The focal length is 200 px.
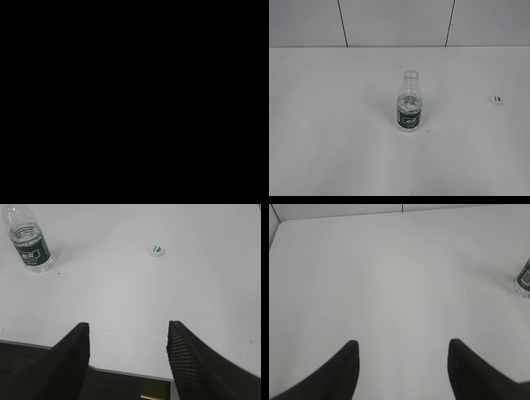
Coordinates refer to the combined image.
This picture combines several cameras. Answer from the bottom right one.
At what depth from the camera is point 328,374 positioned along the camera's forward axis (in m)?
0.079

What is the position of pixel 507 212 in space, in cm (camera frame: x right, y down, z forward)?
(35.9, -27.6, 67.4)

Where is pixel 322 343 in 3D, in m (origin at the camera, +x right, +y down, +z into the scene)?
(-0.148, 0.093, 0.389)

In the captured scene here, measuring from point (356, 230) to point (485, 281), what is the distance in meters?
0.402

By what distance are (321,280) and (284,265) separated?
4.69 inches

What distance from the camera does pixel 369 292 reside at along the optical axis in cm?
46.6

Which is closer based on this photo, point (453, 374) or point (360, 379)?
point (453, 374)

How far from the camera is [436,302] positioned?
17.57 inches

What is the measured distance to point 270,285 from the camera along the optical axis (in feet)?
1.586

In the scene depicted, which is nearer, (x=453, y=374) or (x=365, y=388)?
(x=453, y=374)

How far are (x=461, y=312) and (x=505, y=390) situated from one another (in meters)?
0.376

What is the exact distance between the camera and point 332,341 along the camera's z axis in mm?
390

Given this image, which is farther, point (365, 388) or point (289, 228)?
point (289, 228)

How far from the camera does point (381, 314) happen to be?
0.428 meters

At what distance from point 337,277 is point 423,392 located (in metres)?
0.326

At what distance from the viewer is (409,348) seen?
1.248 feet

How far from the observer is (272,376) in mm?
351
